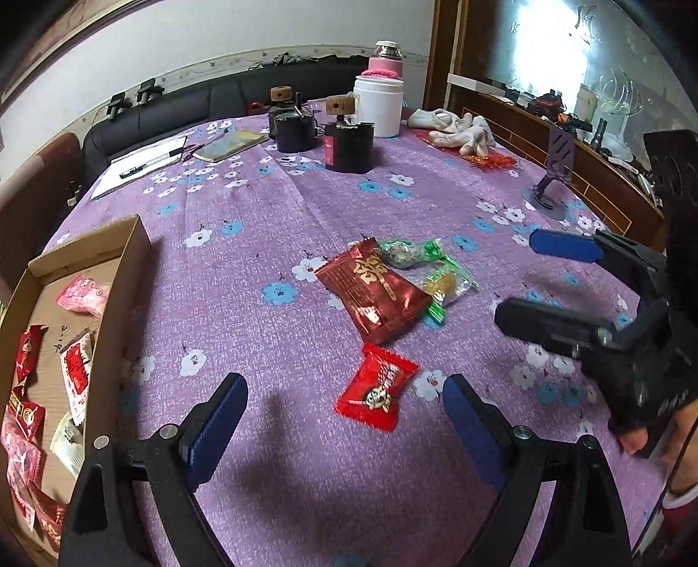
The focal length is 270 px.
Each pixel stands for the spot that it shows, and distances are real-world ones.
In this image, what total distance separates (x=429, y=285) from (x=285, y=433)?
12.3cm

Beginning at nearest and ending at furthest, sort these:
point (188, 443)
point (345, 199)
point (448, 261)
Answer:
point (188, 443) < point (448, 261) < point (345, 199)

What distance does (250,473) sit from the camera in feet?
0.350

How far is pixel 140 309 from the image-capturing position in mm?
161

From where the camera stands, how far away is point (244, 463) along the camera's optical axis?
10.9 centimetres

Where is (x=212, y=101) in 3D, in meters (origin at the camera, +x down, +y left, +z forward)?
(-0.971, 0.647, 0.914)

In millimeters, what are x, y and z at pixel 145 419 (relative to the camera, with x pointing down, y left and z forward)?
(70, 118, 114)

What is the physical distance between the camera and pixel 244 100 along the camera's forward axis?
975 mm

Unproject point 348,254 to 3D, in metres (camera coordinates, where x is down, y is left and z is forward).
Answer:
(-0.032, -0.002, 0.183)

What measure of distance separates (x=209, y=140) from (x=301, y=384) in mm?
482

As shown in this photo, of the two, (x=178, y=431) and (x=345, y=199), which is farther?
(x=345, y=199)

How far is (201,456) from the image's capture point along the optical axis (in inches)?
2.52

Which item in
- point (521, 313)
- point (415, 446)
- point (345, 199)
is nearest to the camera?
point (521, 313)

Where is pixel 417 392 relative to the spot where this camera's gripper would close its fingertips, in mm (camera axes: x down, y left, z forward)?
(16, -41, 8)

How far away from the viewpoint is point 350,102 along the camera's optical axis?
24.0cm

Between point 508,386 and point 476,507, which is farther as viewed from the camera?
point 508,386

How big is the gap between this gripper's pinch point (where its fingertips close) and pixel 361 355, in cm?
2.4

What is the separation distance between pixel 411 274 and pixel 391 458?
129mm

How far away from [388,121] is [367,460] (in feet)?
1.499

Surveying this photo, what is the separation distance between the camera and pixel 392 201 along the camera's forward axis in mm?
255

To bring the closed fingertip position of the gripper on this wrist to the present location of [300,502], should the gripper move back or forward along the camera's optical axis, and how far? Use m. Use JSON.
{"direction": "back", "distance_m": 0.031}

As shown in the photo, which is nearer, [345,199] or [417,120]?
[345,199]

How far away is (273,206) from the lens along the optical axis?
23.8 cm

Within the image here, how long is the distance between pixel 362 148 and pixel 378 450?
287 millimetres

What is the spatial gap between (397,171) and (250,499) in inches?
13.43

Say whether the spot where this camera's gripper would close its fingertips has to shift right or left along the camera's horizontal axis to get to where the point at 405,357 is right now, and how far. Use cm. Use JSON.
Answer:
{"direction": "right", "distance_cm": 3.5}

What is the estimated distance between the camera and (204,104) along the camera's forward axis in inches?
35.70
